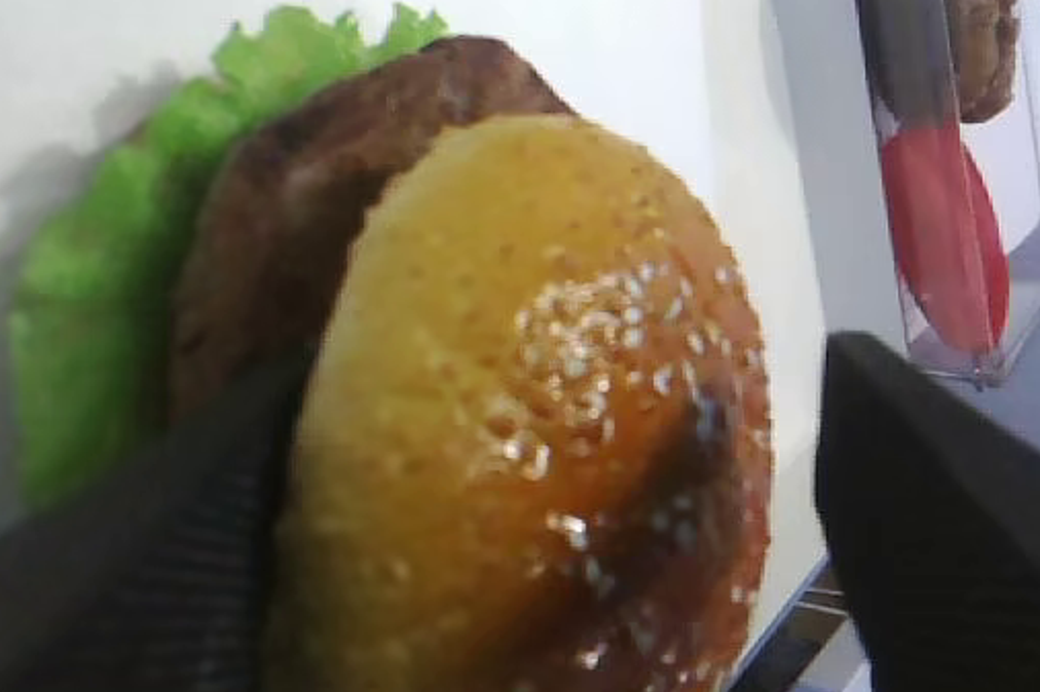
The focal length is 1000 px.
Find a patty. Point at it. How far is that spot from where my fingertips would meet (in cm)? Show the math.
Where the fingertips would meet: pixel (576, 445), depth ≈ 12.1 cm
Patty: pixel (301, 208), depth ≈ 12.6 cm
Forward = object depth - fingertip depth = 12.6 - 12.1 = 0.5 cm
Right of the fingertips ≈ -3.4 cm
Down from the fingertips ≈ -2.9 cm
Straight-line distance = √(forward² + right² + down²) = √(0.5² + (-3.4)² + (-2.9)²) = 4.5 cm
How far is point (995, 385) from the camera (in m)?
0.340
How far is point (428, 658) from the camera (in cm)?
9.0
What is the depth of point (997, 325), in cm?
34.9
